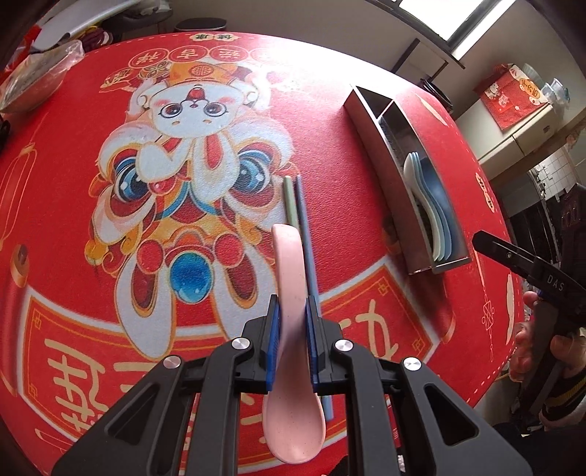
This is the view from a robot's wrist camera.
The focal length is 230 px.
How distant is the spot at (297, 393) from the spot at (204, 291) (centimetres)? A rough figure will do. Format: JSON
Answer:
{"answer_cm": 10}
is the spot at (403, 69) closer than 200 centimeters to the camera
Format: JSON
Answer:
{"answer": true}
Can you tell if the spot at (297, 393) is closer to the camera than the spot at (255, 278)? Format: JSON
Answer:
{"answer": true}
